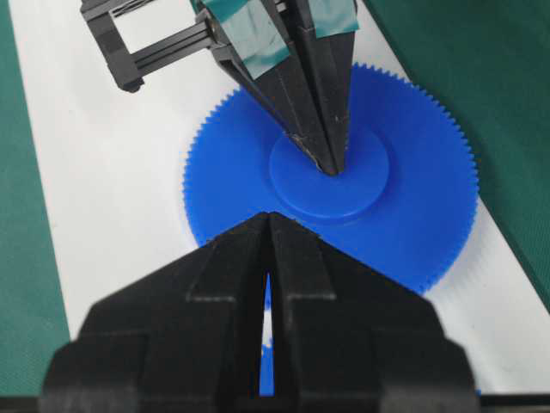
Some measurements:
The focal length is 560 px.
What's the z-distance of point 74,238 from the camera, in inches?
About 12.7 in.

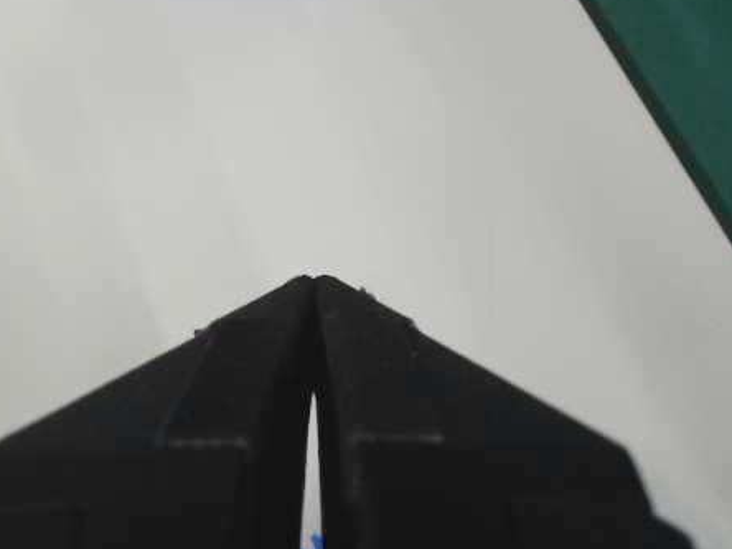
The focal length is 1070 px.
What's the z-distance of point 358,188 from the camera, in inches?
About 12.8 in.

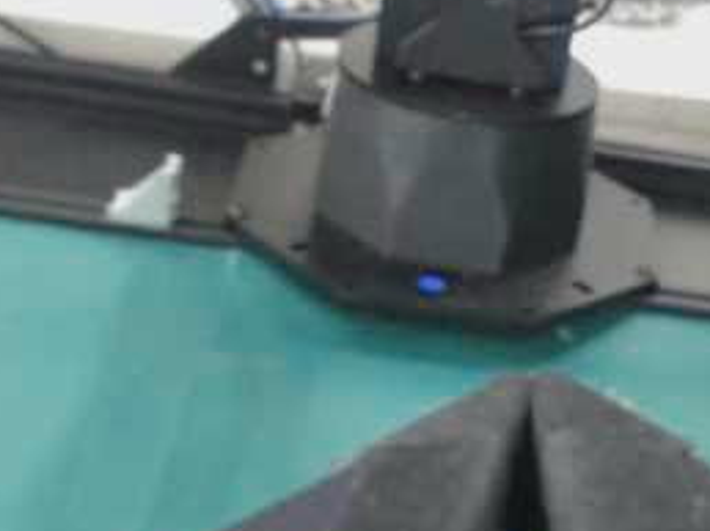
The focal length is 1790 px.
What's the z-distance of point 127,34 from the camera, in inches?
About 40.9 in.

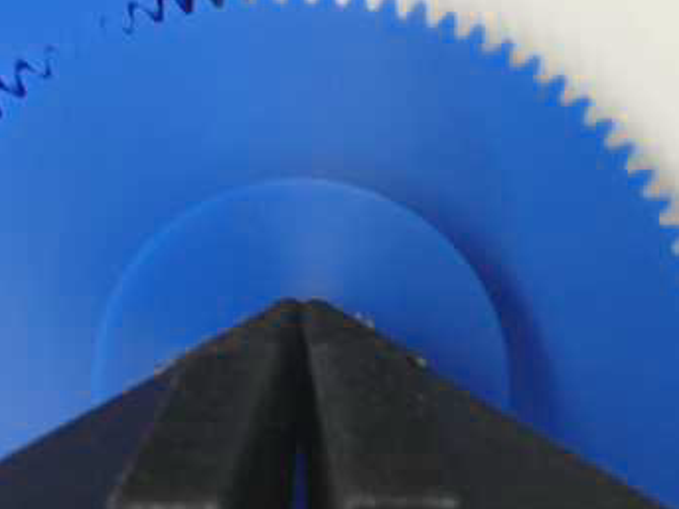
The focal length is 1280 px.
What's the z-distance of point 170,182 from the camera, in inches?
About 6.8 in.

